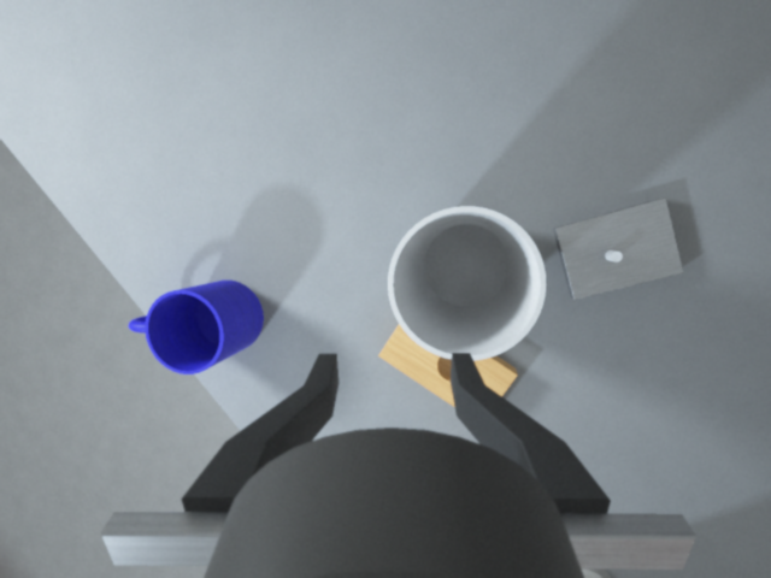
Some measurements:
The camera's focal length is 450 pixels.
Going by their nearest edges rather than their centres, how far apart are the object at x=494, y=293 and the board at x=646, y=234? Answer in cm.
3.9
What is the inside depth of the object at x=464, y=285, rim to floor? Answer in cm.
14.2
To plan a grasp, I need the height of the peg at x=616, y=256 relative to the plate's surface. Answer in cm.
1.5
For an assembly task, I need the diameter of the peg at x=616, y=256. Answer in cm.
0.9
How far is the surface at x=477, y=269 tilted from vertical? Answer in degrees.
90
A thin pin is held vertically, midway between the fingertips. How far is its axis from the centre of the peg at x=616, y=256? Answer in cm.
14.5
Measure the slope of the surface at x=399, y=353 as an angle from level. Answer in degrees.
0
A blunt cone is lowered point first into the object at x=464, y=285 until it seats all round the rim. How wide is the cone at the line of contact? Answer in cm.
8.8
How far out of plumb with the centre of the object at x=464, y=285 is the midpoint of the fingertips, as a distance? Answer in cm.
2.7
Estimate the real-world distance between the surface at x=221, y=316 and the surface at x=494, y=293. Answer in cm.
24.2
